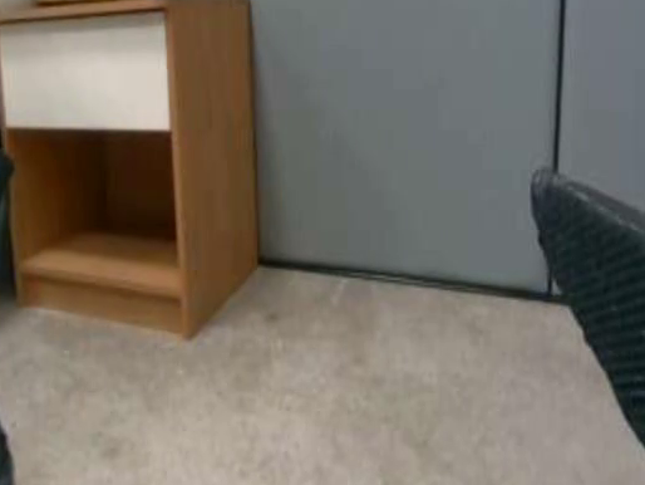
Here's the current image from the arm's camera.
Find the distance between the point at (161, 321) and the camera. Answer in millimeters.
1041 millimetres
Could you estimate how far the point at (88, 224) is from the camera? Answer in millimeters.
1269 millimetres
Quick sanity check: the point at (178, 285) more than 460 millimetres out from the camera?
Yes
